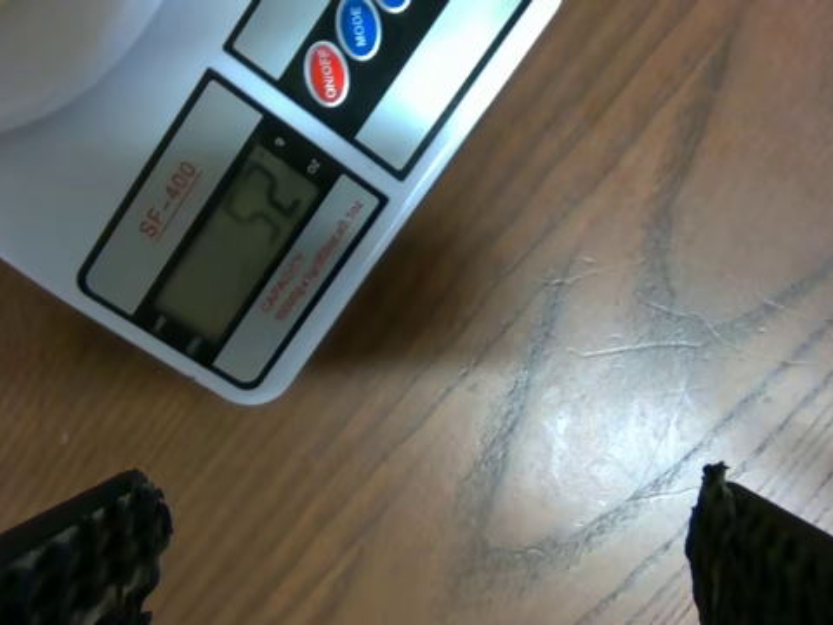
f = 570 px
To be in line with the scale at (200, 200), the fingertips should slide 61mm to the left.
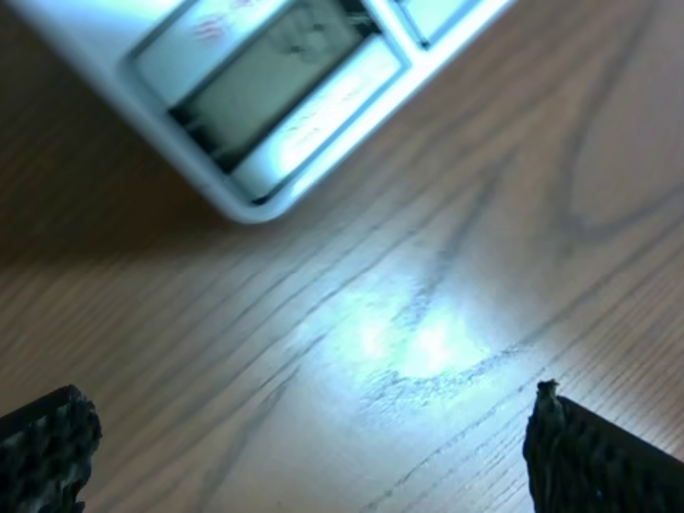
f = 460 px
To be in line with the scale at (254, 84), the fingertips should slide 18mm to the left.
